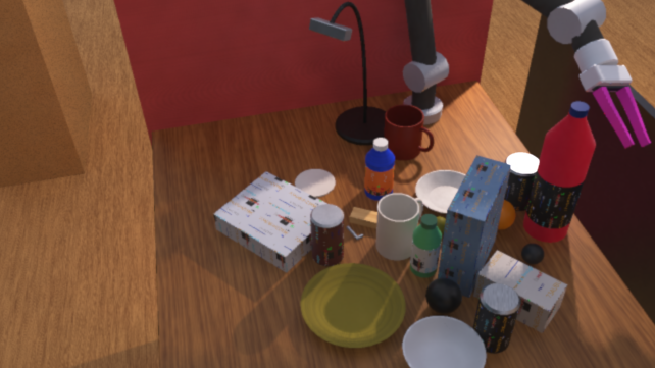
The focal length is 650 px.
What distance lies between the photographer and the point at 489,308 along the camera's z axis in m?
1.112

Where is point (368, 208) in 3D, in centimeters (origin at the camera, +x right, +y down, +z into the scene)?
(9.1, 5.4, 146.3)

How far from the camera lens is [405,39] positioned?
1.684 metres

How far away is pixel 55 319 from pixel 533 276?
5.913 ft

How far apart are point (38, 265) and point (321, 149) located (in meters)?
1.524

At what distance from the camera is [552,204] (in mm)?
1311

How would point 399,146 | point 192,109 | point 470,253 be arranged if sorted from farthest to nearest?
point 192,109
point 399,146
point 470,253

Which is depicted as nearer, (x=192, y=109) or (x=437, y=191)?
(x=437, y=191)

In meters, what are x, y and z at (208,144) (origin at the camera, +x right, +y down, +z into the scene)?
(-0.303, -0.102, 1.646)

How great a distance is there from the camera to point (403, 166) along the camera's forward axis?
1565mm

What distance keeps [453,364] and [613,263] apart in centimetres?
66.4

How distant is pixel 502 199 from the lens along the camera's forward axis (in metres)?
1.278

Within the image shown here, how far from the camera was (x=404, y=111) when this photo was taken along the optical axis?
5.218 ft

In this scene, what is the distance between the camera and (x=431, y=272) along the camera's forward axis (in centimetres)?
130.8

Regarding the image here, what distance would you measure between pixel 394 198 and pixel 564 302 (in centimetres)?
37.3

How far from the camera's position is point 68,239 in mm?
2641

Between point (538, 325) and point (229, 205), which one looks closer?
point (538, 325)
